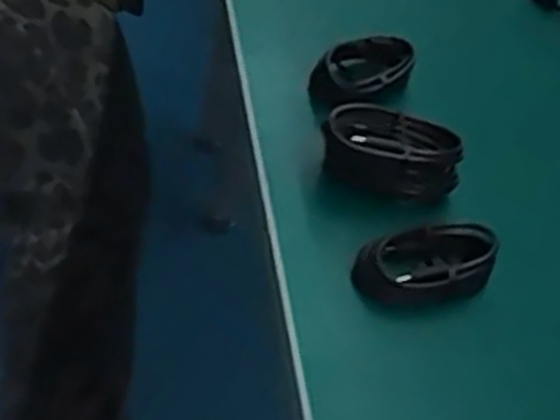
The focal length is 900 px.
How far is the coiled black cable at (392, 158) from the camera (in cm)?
50.4
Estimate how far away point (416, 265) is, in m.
0.453
